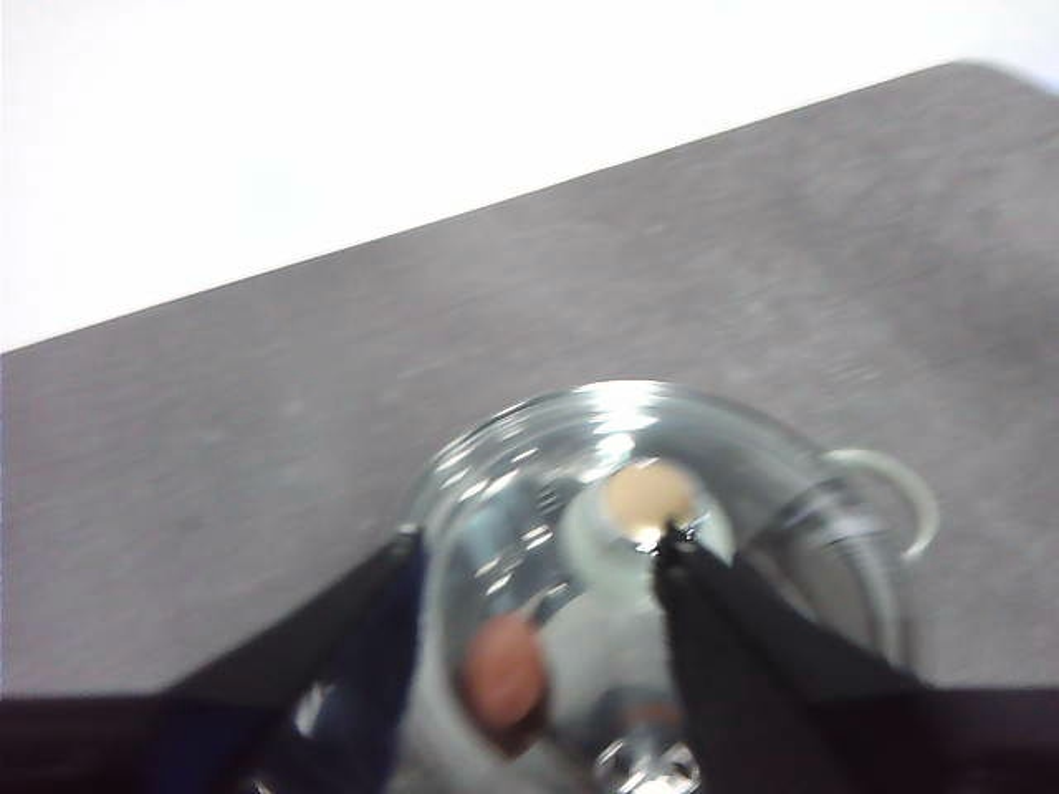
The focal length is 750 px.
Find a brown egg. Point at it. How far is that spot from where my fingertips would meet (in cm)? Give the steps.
Where the fingertips would meet: pixel (541, 549), depth ≈ 13.3 cm
Brown egg: pixel (505, 679), depth ≈ 34.9 cm
Forward = object depth − fingertip depth = 34.9 − 13.3 = 21.6 cm
Right of the fingertips ≈ -1.7 cm
Down from the fingertips ≈ 10.4 cm
Distance = √(forward² + right² + down²) = √(21.6² + (-1.7)² + 10.4²) = 24.0 cm
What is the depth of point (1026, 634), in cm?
45.5
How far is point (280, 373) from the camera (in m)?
0.662
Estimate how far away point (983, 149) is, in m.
0.832
